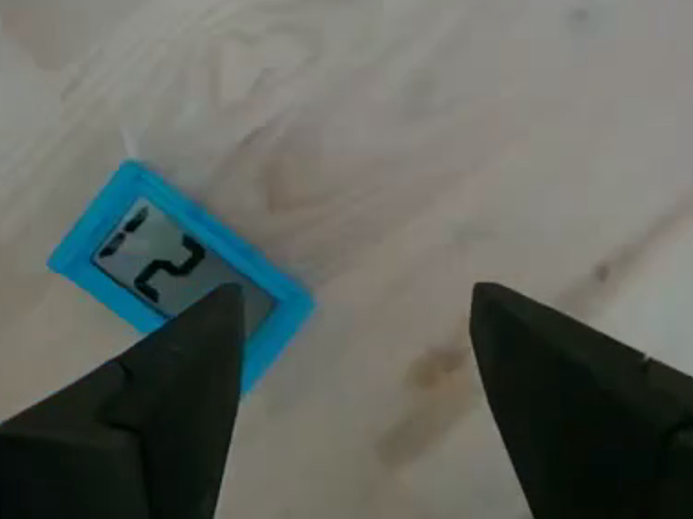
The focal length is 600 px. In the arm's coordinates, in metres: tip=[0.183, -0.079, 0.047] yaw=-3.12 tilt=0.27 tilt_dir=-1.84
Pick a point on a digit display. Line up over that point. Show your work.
Digit display: pixel (175, 276)
Where the gripper would land: (319, 246)
Offset right in the picture ~ -0.039 m
Offset up in the picture ~ -0.004 m
Picture right, in the arm's axes = (cos(yaw), sin(yaw)) = (cos(-3.12), sin(-3.12)) = (-1.000, -0.022)
Picture up, in the arm's axes = (-sin(yaw), cos(yaw)) = (0.022, -1.000)
Move = offset right * picture right + offset up * picture up = -0.039 * (-1.000, -0.022) + (-0.004) * (0.022, -1.000) = (0.039, 0.005) m
Target = tip + move = (0.183, -0.079) + (0.039, 0.005) = (0.222, -0.074) m
Distance to move = sqrt(0.039**2 + 0.005**2) = 0.039 m
Lined up before the move (within 0.02 m)? 0.039 >= 0.02, so no
